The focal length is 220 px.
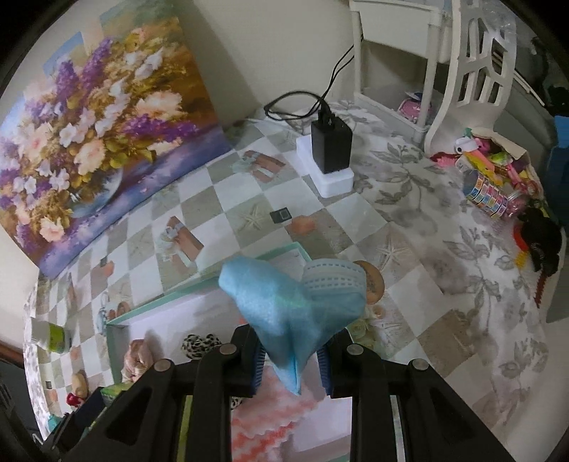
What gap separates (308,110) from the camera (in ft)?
1.356

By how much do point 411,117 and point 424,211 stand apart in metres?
0.358

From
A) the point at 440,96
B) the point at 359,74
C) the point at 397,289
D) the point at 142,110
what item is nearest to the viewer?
the point at 397,289

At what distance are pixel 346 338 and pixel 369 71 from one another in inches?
25.85

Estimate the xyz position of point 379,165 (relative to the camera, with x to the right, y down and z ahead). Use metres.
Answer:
(0.148, -0.137, 0.312)

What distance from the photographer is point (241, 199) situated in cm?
30.7

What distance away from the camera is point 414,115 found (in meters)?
0.422

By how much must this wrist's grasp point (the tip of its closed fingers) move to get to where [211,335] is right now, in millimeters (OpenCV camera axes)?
(-80, 50, 72)

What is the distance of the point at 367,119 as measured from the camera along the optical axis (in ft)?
1.236

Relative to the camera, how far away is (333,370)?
2.72 inches

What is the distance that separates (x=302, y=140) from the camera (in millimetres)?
314

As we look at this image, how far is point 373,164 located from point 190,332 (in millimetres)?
359

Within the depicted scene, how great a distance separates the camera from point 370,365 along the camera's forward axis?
6.5cm

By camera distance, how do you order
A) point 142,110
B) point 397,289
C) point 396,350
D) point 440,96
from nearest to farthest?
1. point 396,350
2. point 397,289
3. point 142,110
4. point 440,96

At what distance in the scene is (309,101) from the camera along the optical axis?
0.427 meters

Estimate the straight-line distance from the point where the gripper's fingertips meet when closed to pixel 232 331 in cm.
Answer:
12.6

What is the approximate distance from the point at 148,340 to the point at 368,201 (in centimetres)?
35.6

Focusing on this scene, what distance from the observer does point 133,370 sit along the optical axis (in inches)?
7.25

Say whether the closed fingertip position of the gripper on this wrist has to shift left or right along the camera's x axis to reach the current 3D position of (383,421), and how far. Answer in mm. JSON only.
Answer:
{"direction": "right", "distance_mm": 24}

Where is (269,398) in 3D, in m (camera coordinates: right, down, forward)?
(-0.017, 0.134, 0.164)

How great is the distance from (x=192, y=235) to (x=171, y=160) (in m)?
0.167

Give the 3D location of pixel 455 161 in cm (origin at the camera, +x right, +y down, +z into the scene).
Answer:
(31.9, -17.0, 30.2)

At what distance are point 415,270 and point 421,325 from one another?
0.065 m

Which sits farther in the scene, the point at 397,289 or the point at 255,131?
the point at 255,131

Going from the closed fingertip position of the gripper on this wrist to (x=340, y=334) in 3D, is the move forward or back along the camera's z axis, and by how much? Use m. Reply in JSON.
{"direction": "back", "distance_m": 0.044}

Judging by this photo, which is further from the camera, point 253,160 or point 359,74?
point 359,74

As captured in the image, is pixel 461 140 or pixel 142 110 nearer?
pixel 142 110
